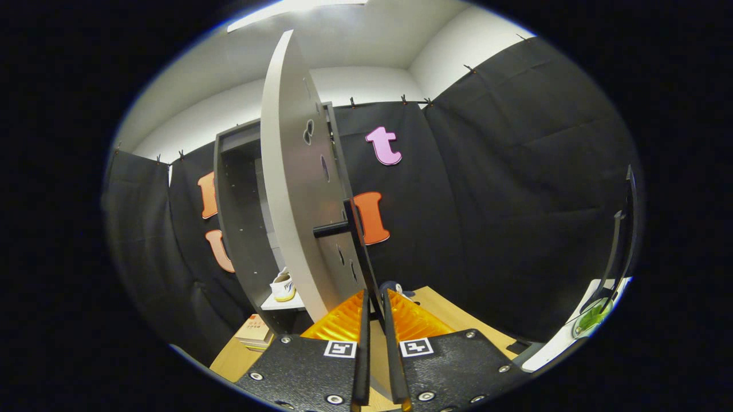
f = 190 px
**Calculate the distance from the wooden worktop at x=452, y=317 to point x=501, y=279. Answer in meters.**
roughly 0.444 meters

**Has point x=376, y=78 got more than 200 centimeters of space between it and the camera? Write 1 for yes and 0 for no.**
0

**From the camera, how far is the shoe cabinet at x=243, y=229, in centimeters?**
53.5 centimeters, roughly.

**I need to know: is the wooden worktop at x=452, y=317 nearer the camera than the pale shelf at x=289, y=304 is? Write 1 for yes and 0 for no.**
0

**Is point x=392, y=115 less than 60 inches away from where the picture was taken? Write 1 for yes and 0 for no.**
1

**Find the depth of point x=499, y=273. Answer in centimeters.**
79.4 centimeters from the camera.

